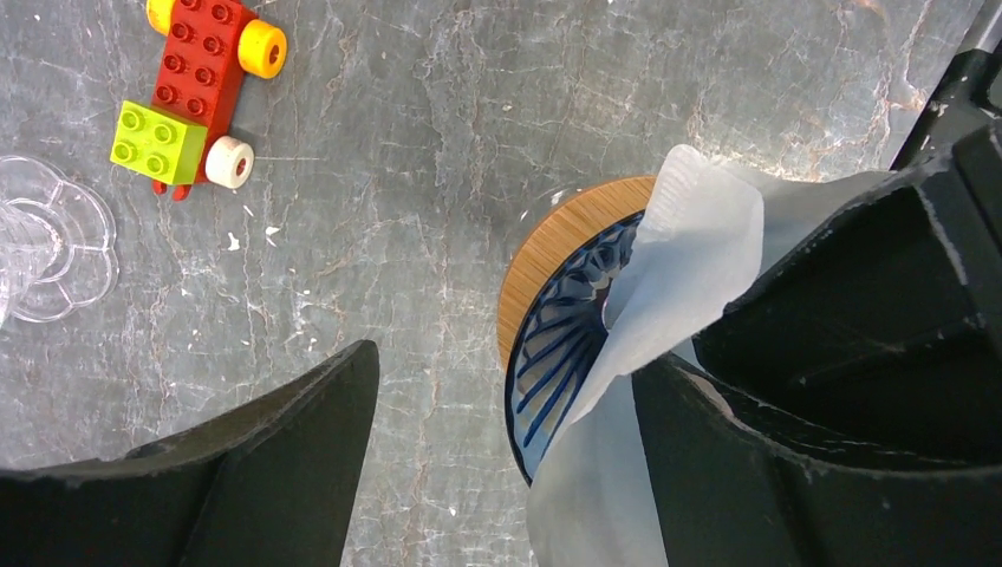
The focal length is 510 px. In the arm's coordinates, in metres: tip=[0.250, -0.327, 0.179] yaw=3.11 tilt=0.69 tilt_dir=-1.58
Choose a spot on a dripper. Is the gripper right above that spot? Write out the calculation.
Dripper: at (564, 337)
Spot straight below the gripper: (503, 328)
Offset right in the picture ≈ 0.017 m
Offset up in the picture ≈ 0.009 m
Picture right, in the arm's axes = (cos(yaw), sin(yaw)) = (cos(3.11), sin(3.11)) = (-1.000, 0.032)
Picture up, in the arm's axes = (-sin(yaw), cos(yaw)) = (-0.032, -1.000)
Move = offset right × picture right + offset up × picture up = 0.017 × (-1.000, 0.032) + 0.009 × (-0.032, -1.000) = (-0.017, -0.008) m
Target = tip + move = (0.250, -0.327) + (-0.017, -0.008) = (0.233, -0.335) m
Length of the move = √((-0.017)² + (-0.008)²) = 0.019 m
Lined up (within 0.02 m)? 0.019 < 0.02, so yes
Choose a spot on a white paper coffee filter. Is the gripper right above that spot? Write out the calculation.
White paper coffee filter: at (662, 343)
Spot straight below the gripper: (503, 328)
Offset right in the picture ≈ 0.034 m
Offset up in the picture ≈ 0.016 m, after correcting for the viewing angle (in raw pixels, the point is below the landing spot)
Picture right, in the arm's axes = (cos(yaw), sin(yaw)) = (cos(3.11), sin(3.11)) = (-1.000, 0.032)
Picture up, in the arm's axes = (-sin(yaw), cos(yaw)) = (-0.032, -1.000)
Move = offset right × picture right + offset up × picture up = 0.034 × (-1.000, 0.032) + 0.016 × (-0.032, -1.000) = (-0.035, -0.015) m
Target = tip + move = (0.250, -0.327) + (-0.035, -0.015) = (0.215, -0.342) m
Length of the move = √((-0.035)² + (-0.015)²) = 0.038 m
Lined up (within 0.02 m)? 0.038 ≥ 0.02, so no
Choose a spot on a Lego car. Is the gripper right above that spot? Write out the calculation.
Lego car: at (195, 95)
Spot straight below the gripper: (503, 328)
Offset right in the picture ≈ -0.162 m
Offset up in the picture ≈ 0.094 m
Picture right, in the arm's axes = (cos(yaw), sin(yaw)) = (cos(3.11), sin(3.11)) = (-1.000, 0.032)
Picture up, in the arm's axes = (-sin(yaw), cos(yaw)) = (-0.032, -1.000)
Move = offset right × picture right + offset up × picture up = -0.162 × (-1.000, 0.032) + 0.094 × (-0.032, -1.000) = (0.159, -0.099) m
Target = tip + move = (0.250, -0.327) + (0.159, -0.099) = (0.409, -0.426) m
Length of the move = √(0.159² + (-0.099)²) = 0.187 m
Lined up (within 0.02 m)? 0.187 ≥ 0.02, so no
